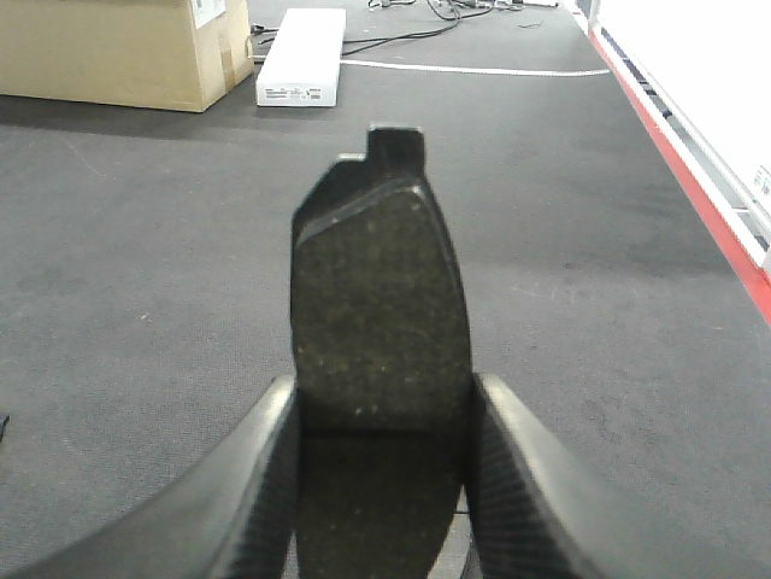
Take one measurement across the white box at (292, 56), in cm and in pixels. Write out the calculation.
Real size: about 13.6 cm
Edge pixels: (267, 56), (338, 58)
Size in the image = sqrt((338 - 267)^2 + (58 - 56)^2) = 71 px
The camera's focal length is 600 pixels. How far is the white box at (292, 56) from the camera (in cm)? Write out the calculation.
Depth = focal length * real size / size in the image = 600 * 13.6 / 71 = 114.9 cm
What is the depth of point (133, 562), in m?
0.060
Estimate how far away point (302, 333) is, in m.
0.117
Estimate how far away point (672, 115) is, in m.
1.032
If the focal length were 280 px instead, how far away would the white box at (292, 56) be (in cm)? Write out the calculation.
Depth = focal length * real size / size in the image = 280 * 13.6 / 71 = 53.6 cm
